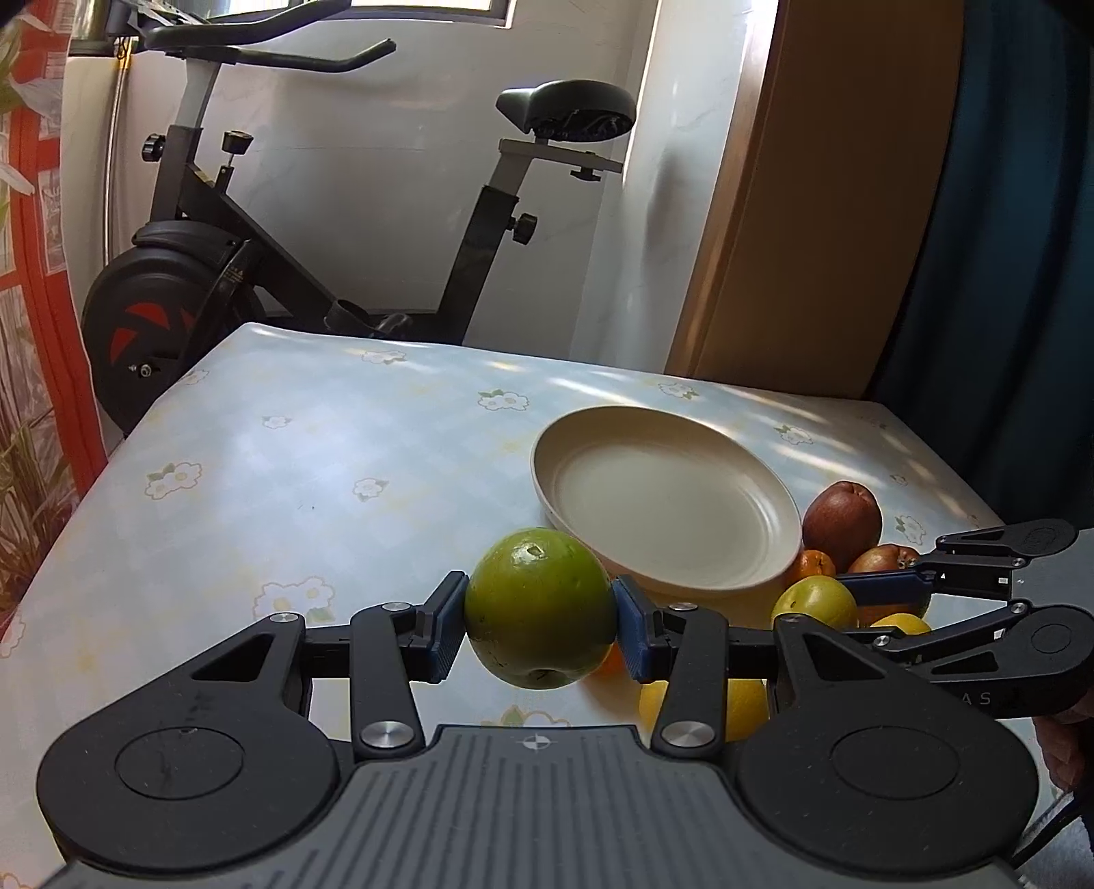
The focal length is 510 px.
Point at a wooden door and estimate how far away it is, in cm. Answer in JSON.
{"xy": [807, 206], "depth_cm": 49.2}
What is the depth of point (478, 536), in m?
0.309
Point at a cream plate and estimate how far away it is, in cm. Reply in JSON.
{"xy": [667, 496], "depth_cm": 36.8}
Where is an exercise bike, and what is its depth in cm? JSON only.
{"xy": [226, 260], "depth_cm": 70.7}
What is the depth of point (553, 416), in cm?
44.4
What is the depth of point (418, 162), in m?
0.927
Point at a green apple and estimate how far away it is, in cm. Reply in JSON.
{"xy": [539, 606], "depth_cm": 12.4}
